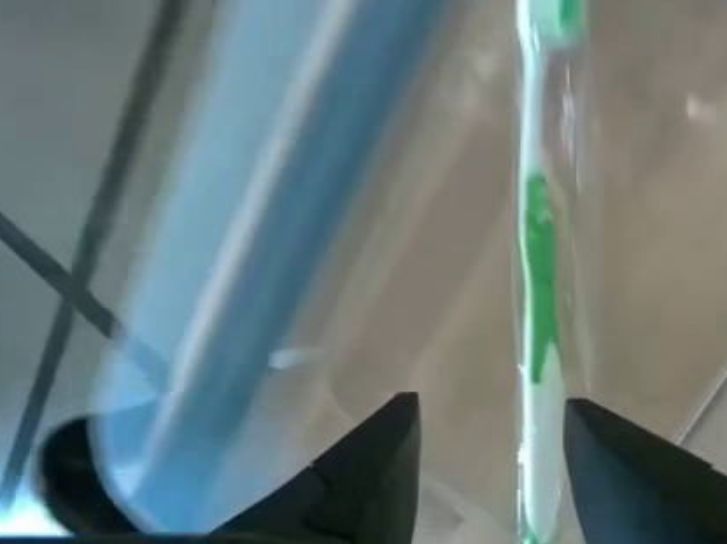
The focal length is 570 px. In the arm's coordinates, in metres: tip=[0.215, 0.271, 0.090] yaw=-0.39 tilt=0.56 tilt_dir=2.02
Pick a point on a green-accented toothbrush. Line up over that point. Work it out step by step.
Green-accented toothbrush: at (538, 299)
Where the gripper would land: (579, 383)
Error right in the image ≈ -0.011 m
Error up in the image ≈ 0.027 m
Image right, in the arm's axes = (cos(yaw), sin(yaw)) = (cos(-0.39), sin(-0.39)) = (0.925, -0.380)
Image up, in the arm's axes = (-sin(yaw), cos(yaw)) = (0.380, 0.925)
Move = error right · image right + error up · image up = -0.011 · (0.925, -0.380) + 0.027 · (0.380, 0.925) = (0.000, 0.029) m
New position = tip + move = (0.215, 0.271) + (0.000, 0.029) = (0.215, 0.300) m
Length of the move = √(0.000² + 0.029²) = 0.029 m
Lined up to begin with (within 0.02 m)? 0.029 ≥ 0.02, so no
